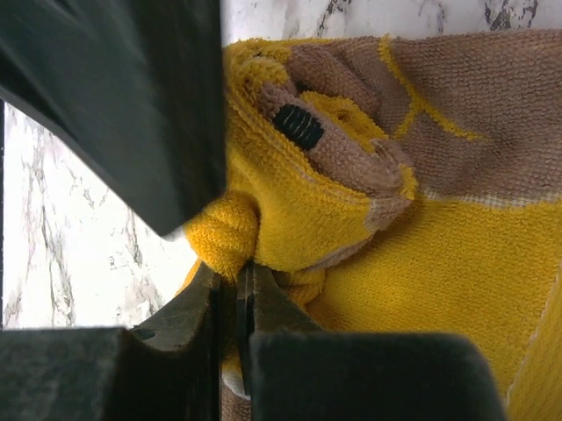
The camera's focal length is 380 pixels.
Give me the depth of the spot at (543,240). From where the picture was taken, the spot at (543,240) is about 9.3 centimetres away.
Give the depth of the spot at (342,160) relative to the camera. Looking through the camera, the spot at (342,160) is about 9.2 centimetres away.
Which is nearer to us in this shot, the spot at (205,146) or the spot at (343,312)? Of the spot at (205,146) and the spot at (343,312), nearest the camera position is the spot at (205,146).
